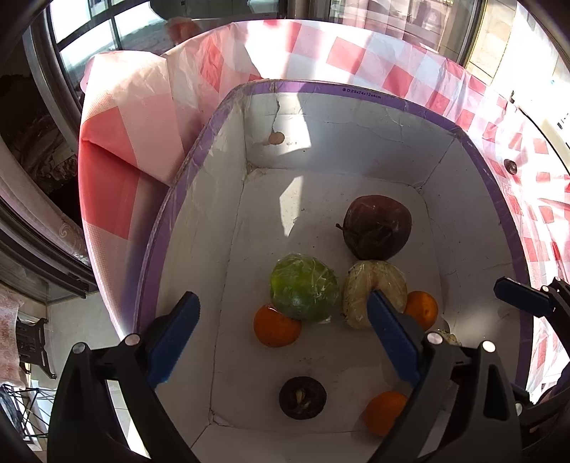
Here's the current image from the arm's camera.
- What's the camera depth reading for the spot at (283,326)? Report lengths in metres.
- ~0.16 metres
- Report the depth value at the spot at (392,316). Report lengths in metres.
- ~0.09 metres
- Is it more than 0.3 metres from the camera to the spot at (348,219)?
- no
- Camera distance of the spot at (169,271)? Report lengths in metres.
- ~0.11 metres
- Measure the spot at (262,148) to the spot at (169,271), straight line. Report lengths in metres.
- ~0.18 metres
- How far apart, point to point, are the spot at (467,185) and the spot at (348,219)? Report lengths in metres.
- ~0.14 metres
